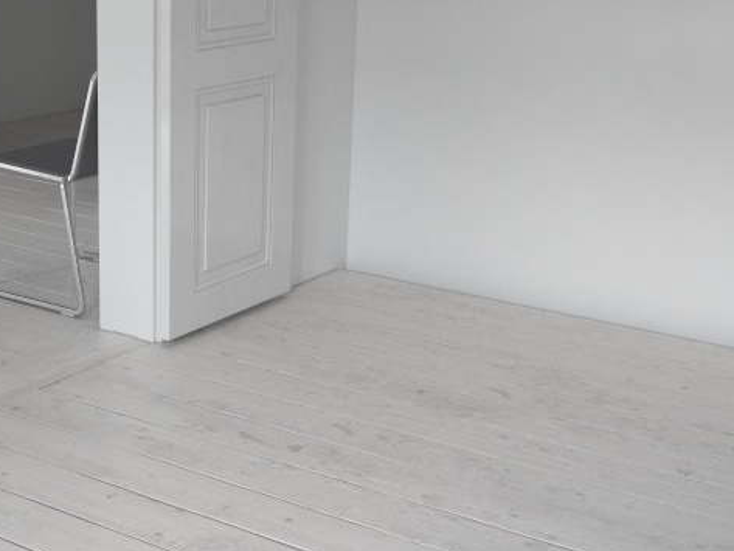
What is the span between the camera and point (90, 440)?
3442mm

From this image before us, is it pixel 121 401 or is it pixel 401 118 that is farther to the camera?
pixel 401 118

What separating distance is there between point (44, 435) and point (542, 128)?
2016 mm

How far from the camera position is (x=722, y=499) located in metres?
3.31

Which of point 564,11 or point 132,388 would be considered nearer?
point 132,388

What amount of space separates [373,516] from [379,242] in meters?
2.01

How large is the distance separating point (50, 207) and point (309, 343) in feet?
6.54

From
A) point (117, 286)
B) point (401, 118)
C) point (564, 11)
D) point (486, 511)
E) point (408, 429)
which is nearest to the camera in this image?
point (486, 511)

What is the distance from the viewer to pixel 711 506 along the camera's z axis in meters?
3.27

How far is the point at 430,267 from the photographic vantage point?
4.94 metres

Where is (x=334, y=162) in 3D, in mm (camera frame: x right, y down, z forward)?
(-118, -404, 4908)

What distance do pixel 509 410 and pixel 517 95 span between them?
1282 mm

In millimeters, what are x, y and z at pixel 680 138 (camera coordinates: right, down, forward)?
(972, -427, 4381)

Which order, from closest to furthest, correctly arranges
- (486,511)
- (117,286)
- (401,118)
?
1. (486,511)
2. (117,286)
3. (401,118)

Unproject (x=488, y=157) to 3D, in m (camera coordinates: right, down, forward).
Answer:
(0.41, -0.40, 4.73)

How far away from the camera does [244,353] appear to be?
162 inches

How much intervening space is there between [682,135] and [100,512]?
2.27m

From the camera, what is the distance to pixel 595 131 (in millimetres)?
4515

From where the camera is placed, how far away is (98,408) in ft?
12.0

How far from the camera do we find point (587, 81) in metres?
4.49

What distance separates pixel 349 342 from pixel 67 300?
0.99 m

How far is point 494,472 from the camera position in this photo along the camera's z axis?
11.1 feet
